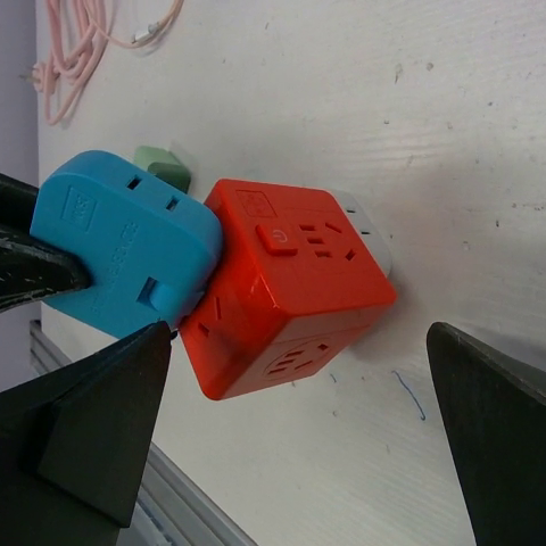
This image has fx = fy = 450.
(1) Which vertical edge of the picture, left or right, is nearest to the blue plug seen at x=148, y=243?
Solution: left
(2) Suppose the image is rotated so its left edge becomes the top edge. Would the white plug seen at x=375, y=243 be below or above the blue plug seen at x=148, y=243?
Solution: below
